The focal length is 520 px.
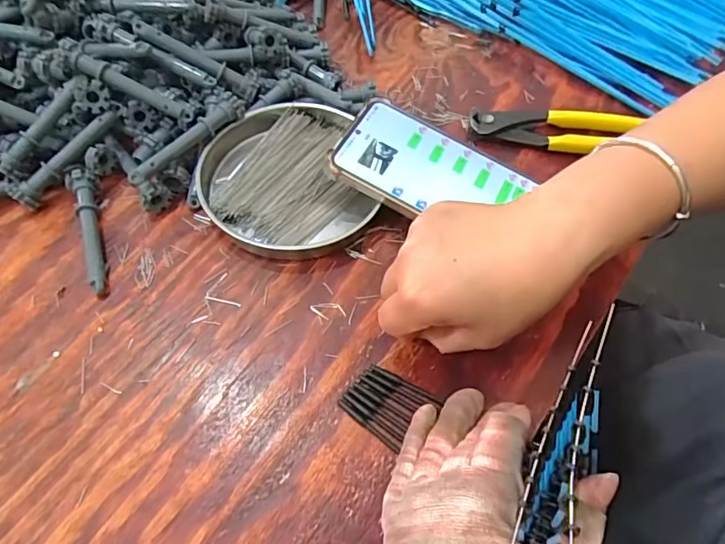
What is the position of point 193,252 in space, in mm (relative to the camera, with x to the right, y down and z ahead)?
(-115, -13, 356)

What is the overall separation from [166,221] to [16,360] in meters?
0.125

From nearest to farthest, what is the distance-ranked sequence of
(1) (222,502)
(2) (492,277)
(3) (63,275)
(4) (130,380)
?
(2) (492,277)
(1) (222,502)
(4) (130,380)
(3) (63,275)

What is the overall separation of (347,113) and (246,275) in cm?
14.7

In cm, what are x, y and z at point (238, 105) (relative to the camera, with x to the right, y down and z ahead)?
(-9.0, -12.1, 37.9)

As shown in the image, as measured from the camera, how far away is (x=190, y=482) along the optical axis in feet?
0.916

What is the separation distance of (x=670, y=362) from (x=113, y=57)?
1.651 ft

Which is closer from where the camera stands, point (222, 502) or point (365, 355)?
point (222, 502)

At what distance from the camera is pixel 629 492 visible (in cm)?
40.6

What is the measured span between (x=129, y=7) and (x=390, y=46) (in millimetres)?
216

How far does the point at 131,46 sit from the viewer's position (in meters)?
0.373

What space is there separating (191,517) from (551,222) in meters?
0.234

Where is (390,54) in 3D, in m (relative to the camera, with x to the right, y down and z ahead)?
(0.025, -0.194, 0.466)

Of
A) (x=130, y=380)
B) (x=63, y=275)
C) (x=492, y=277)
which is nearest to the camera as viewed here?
(x=492, y=277)

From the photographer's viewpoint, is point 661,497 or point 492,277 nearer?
point 492,277

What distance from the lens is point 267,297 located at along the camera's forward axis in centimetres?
33.9

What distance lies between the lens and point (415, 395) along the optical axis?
30.6cm

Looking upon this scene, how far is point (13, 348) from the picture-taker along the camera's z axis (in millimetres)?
318

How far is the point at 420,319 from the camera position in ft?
0.850

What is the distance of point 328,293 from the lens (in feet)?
1.119

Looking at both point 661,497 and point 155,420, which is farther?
point 661,497

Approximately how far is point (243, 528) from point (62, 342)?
0.523 feet

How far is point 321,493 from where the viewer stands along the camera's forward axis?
0.278 metres
